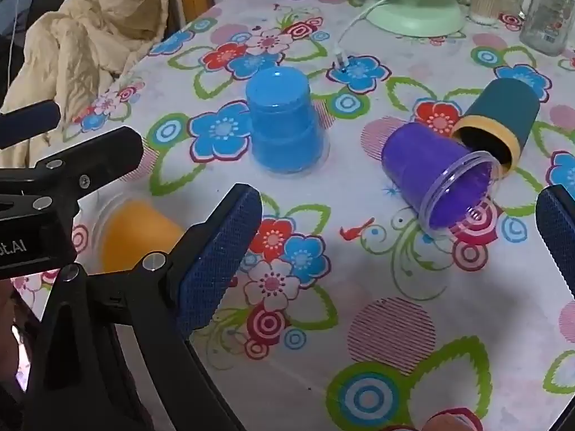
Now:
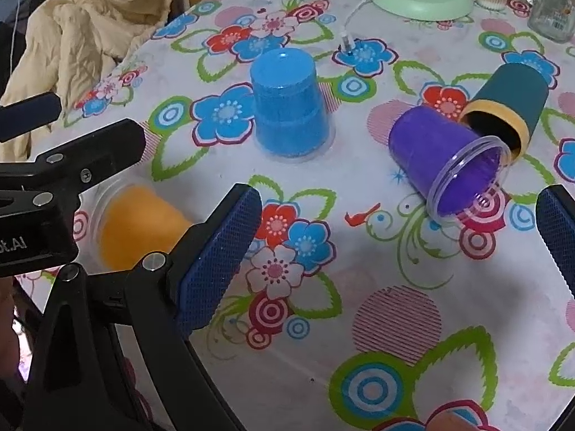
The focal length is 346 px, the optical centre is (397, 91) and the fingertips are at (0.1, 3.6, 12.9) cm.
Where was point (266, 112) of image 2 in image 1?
[261, 129]
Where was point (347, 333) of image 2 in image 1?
[342, 344]
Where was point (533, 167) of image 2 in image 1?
[525, 180]
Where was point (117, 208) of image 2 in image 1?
[117, 222]
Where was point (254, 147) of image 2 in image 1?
[250, 164]
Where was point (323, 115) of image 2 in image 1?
[318, 132]
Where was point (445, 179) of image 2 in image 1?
[437, 193]
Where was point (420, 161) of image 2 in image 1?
[413, 176]
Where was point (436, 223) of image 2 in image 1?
[429, 236]
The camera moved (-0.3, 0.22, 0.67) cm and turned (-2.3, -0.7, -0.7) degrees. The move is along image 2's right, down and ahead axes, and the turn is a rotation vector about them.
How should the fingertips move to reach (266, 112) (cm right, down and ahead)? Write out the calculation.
Match in image 1: (261, 129)
Lens distortion: small
With the camera's turn undone = (261, 129) rotated by (2.3, 0.7, 0.7) degrees = (266, 113)
Shift in y = 113 - 112 = 1 px, too small to triangulate
Depth ≈ 25.8 cm
Right of the camera ≈ -10.3 cm
Down from the camera ≈ 1.7 cm
Offset = (right, down, depth) - fingertips = (-10.3, 1.7, 25.8) - (0.1, 3.6, 12.9) = (-10.4, -1.9, 12.9) cm
Would closing now pinch that exact spot? no
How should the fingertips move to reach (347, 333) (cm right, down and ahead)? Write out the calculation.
Match in image 1: (342, 344)
Lens distortion: too large to triangulate
Depth ≈ 18.1 cm
Right of the camera ≈ -3.3 cm
Down from the camera ≈ 15.6 cm
Offset = (right, down, depth) - fingertips = (-3.3, 15.6, 18.1) - (0.1, 3.6, 12.9) = (-3.4, 12.0, 5.2) cm
Would closing now pinch that exact spot? no
